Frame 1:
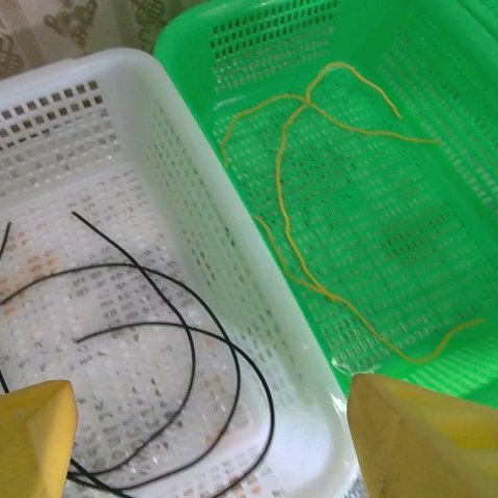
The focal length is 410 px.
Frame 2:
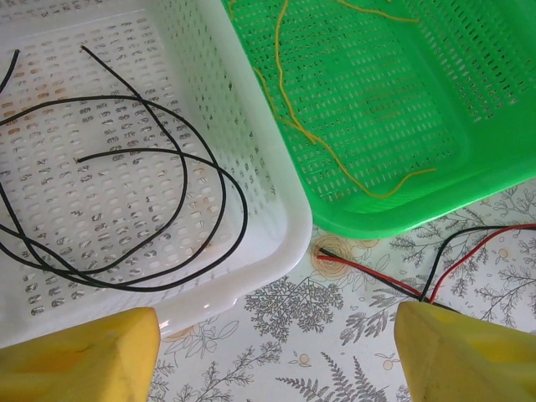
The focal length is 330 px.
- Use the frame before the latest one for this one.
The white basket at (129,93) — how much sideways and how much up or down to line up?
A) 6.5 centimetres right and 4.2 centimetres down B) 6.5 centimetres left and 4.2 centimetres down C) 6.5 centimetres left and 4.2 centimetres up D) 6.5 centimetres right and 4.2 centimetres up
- C
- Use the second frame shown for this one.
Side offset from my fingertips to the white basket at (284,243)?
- 0.6 centimetres right
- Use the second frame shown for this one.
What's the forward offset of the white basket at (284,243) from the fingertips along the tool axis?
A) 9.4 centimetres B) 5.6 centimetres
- A
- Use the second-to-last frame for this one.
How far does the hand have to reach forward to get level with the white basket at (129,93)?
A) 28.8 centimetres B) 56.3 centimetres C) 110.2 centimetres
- A
